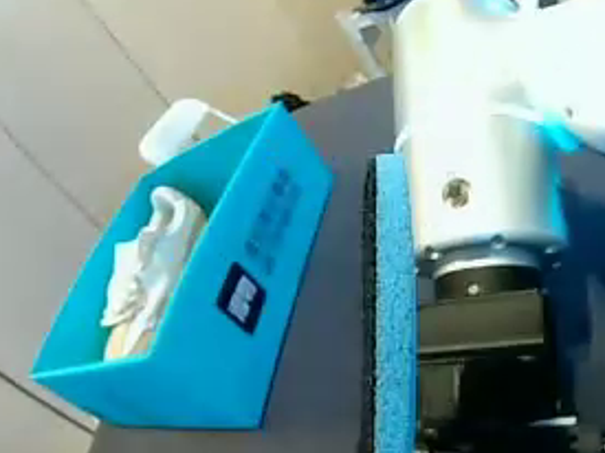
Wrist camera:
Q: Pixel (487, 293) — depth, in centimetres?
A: 21.5
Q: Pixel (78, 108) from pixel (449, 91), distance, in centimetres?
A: 208.2
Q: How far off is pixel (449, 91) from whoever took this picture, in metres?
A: 0.243
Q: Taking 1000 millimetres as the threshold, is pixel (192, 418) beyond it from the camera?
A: no
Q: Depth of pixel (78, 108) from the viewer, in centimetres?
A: 192.8
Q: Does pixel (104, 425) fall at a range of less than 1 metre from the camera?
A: yes
